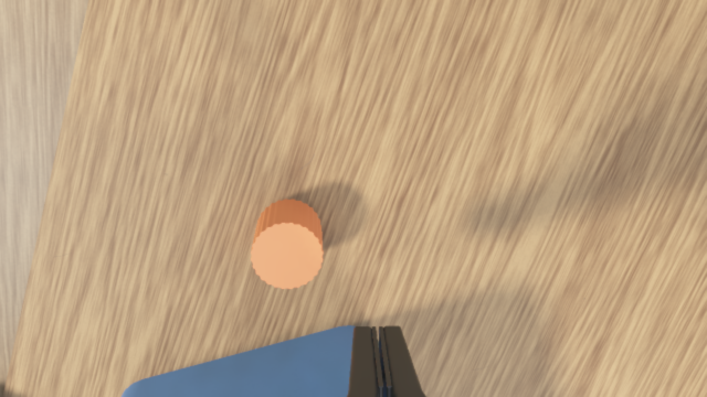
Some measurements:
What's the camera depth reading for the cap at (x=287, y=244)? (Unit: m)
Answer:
0.197 metres
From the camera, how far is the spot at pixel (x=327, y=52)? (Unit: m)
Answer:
0.204 metres
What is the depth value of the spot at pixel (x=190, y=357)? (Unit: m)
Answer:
0.233 metres
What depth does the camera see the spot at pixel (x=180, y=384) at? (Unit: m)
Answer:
0.224 metres
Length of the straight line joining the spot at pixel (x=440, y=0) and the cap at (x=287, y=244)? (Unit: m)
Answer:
0.088 metres
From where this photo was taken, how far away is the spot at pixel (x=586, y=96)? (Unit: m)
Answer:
0.214 metres
